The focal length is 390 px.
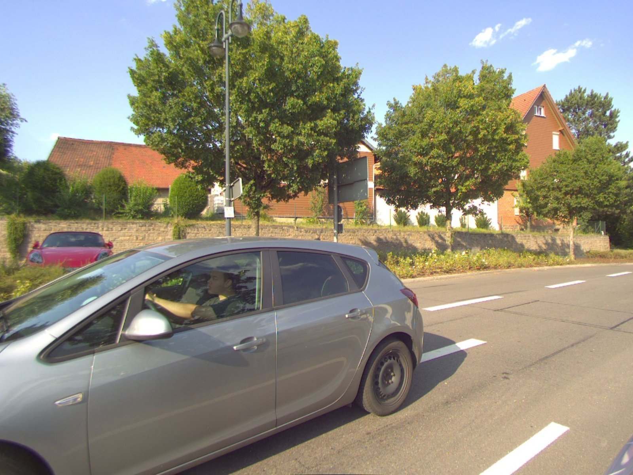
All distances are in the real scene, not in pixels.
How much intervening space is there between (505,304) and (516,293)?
6.65 ft

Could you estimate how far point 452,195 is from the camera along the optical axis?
59.8 feet

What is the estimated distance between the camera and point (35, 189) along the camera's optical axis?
19408 mm

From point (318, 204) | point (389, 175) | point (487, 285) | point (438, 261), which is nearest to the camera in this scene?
point (487, 285)

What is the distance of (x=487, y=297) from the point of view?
9.47m

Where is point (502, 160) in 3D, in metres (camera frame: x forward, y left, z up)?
(15.80, -7.68, 3.05)

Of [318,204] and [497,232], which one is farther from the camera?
[497,232]

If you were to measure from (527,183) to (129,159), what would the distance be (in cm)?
3521

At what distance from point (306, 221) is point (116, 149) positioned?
990 inches

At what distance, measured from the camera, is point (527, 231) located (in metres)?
29.8

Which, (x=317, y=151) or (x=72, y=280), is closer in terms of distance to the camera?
(x=72, y=280)

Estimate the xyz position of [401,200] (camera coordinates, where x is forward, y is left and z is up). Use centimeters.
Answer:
(1804, -397, 165)

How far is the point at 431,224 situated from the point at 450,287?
20.1 metres

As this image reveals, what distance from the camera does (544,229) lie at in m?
34.2

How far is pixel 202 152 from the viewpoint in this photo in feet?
38.5

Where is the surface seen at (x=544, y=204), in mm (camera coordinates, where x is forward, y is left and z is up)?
(23357, -14023, 1917)

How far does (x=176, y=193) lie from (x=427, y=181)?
13250 mm

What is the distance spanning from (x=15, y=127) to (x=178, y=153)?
13239 millimetres

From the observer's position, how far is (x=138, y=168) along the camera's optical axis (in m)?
38.1

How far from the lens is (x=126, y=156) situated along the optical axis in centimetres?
3963

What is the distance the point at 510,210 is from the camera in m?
32.8

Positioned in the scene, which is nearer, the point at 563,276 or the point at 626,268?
the point at 563,276

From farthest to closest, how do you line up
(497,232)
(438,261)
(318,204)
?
(497,232) → (318,204) → (438,261)
